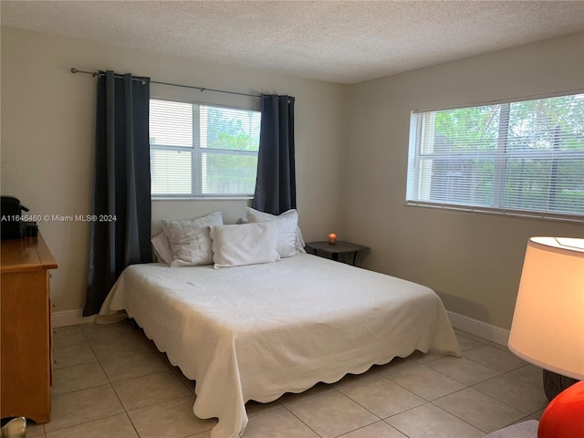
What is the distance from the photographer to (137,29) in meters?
3.14

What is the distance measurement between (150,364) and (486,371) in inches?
90.9

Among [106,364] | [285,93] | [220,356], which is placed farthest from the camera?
[285,93]

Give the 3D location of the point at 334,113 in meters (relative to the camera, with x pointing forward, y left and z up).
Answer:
(4.84, -0.47, 1.17)

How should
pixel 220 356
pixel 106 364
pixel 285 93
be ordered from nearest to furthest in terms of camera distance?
pixel 220 356
pixel 106 364
pixel 285 93

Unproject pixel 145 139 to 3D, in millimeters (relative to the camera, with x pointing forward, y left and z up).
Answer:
(3715, 1250, 682)

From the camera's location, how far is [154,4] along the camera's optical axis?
8.69 feet

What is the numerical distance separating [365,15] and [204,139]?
6.33ft

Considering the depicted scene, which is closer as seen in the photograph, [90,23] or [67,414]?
[67,414]

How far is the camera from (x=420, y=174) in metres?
4.17

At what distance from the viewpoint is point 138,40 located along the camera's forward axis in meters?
3.40

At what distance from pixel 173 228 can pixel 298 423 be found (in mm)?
2022

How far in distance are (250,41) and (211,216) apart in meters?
1.56

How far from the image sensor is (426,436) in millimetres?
2236

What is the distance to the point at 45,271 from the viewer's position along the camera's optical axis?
2197 millimetres

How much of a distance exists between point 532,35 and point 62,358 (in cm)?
396

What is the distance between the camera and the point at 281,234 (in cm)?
411

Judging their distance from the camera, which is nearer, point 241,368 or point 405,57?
point 241,368

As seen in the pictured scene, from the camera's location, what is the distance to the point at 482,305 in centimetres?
361

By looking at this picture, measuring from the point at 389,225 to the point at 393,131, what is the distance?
944 mm

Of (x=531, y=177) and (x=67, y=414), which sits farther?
(x=531, y=177)

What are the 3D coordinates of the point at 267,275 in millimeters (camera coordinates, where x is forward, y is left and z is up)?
(3451, 192, -445)

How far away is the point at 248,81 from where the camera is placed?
13.9 ft
